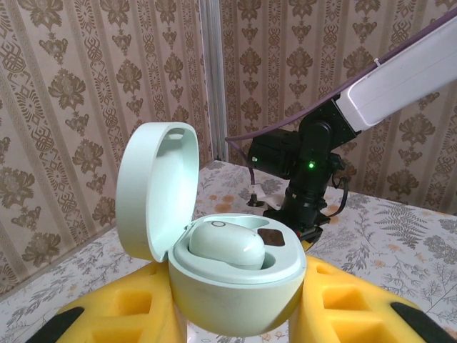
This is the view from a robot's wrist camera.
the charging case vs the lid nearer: the charging case
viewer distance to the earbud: 7.4 cm
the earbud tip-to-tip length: 2.1 cm
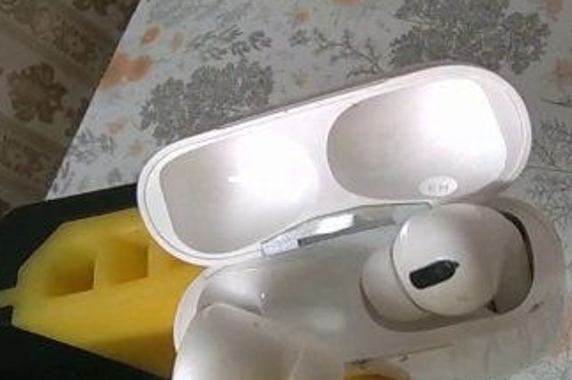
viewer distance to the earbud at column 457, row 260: 9.6 cm
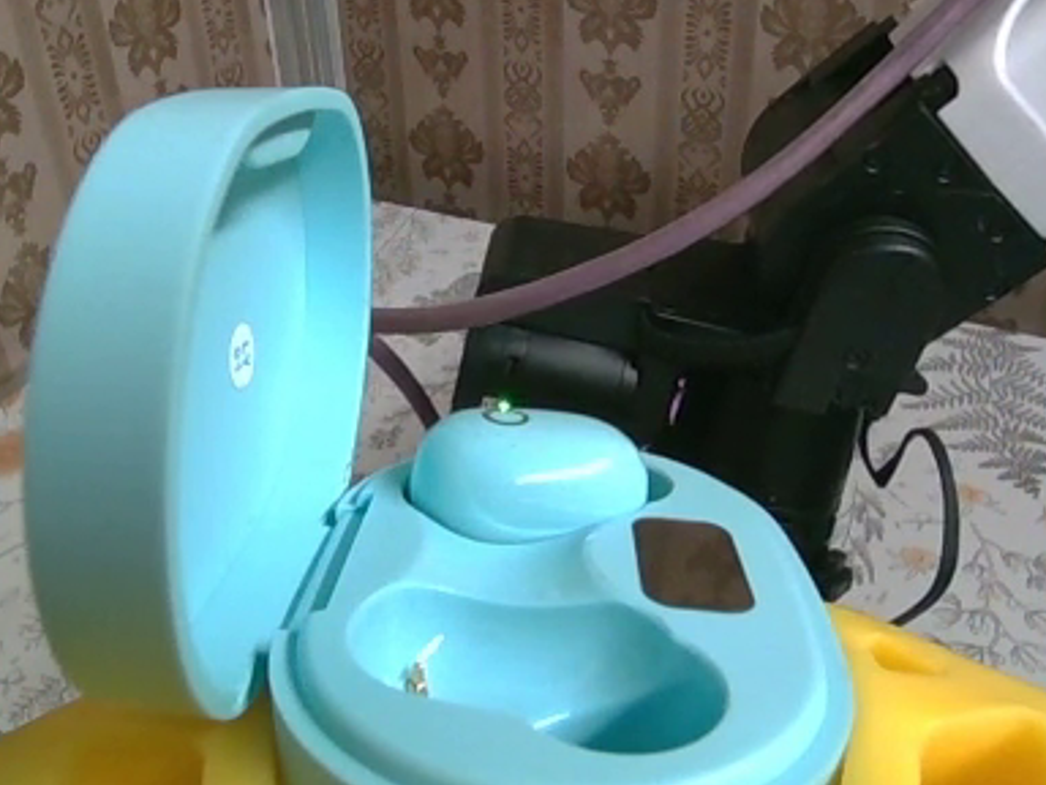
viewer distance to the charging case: 6.1 cm
